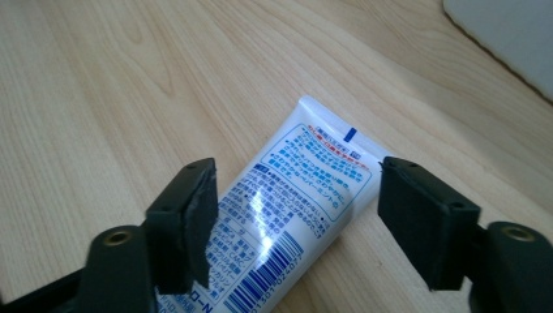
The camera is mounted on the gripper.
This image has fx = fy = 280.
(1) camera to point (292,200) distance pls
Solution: 115 millimetres, roughly.
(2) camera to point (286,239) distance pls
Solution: 110 millimetres, roughly.
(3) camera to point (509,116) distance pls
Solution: 152 millimetres, roughly.
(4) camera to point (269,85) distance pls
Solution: 164 millimetres, roughly.
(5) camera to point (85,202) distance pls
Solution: 139 millimetres, roughly.
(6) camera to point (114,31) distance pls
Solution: 184 millimetres, roughly.
